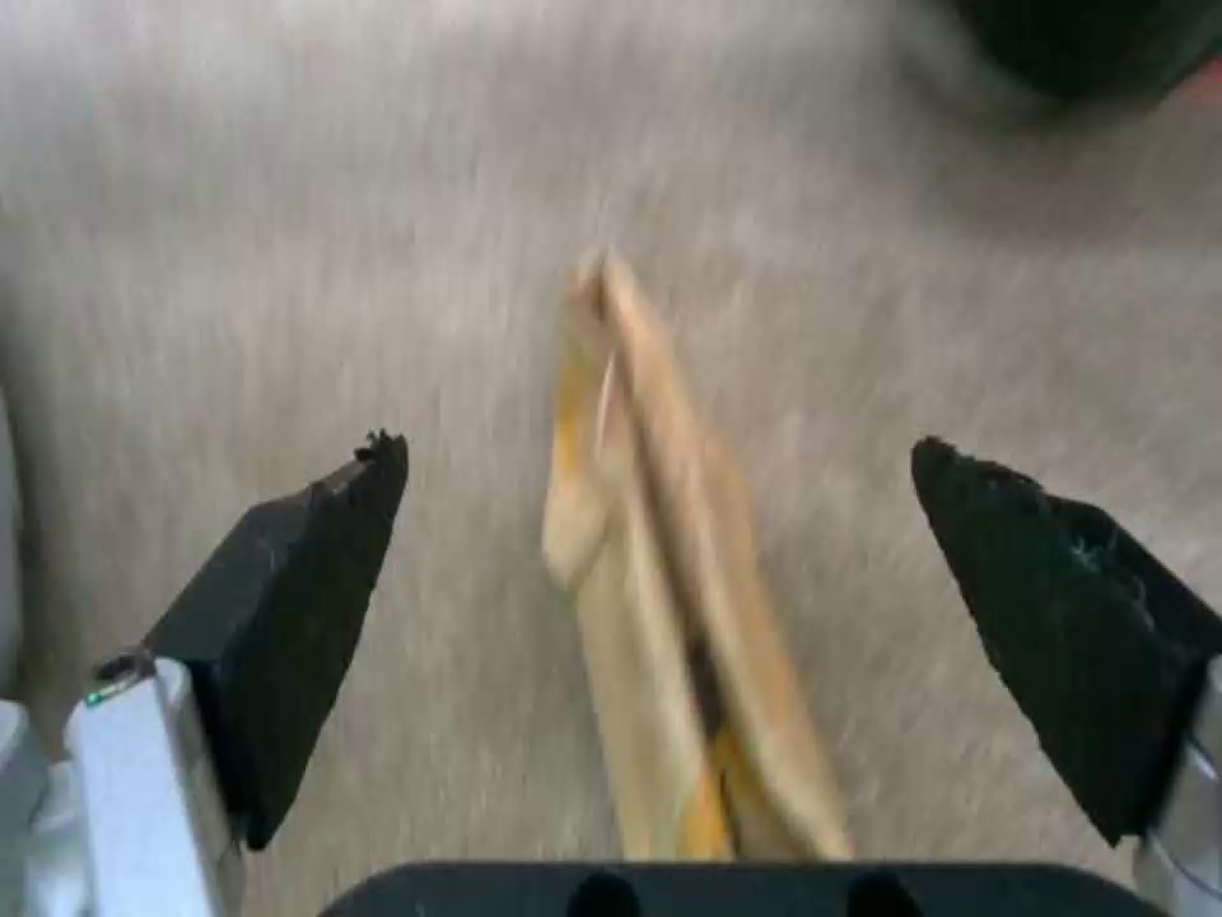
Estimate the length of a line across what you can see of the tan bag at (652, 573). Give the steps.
True size ≈ 6.4 cm
Edges: (568, 596), (755, 546)
Apparent size = √((755 − 568)² + (596 − 546)²) = 194 px
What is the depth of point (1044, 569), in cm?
8.9
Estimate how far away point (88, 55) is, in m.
0.324
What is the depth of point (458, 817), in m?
0.190
